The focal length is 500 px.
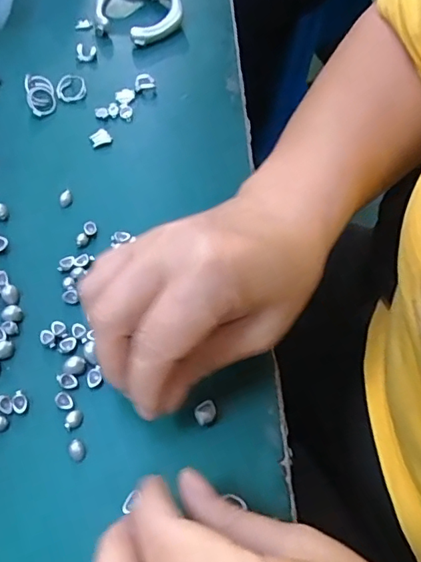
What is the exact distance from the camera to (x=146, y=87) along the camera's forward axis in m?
0.36

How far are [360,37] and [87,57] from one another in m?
0.19

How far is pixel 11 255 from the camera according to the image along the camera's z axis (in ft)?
0.96

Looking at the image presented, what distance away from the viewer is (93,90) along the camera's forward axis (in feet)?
1.20

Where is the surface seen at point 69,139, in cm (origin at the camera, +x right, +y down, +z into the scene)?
(-9.9, -9.8, 34.0)

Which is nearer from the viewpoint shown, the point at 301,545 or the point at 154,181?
the point at 301,545

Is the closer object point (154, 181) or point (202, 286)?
point (202, 286)

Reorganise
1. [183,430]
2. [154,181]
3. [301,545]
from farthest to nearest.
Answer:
1. [154,181]
2. [183,430]
3. [301,545]

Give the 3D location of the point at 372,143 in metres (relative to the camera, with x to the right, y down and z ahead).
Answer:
(0.085, -0.073, 0.286)

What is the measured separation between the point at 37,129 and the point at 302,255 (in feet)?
0.73

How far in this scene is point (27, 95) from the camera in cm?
35.3

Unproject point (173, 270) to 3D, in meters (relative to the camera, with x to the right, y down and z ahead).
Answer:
(-0.016, -0.004, 0.201)

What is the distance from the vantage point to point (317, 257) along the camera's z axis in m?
0.24

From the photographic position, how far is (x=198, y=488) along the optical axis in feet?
0.66

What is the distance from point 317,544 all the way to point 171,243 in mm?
125

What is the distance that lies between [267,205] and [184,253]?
0.183ft

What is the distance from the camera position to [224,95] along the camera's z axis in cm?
36.7

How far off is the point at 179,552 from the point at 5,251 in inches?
8.04

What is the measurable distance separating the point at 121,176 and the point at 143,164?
1.8cm

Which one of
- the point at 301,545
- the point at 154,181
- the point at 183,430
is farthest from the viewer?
the point at 154,181

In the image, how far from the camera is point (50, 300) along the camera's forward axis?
0.28m

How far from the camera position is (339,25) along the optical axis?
42.14 inches
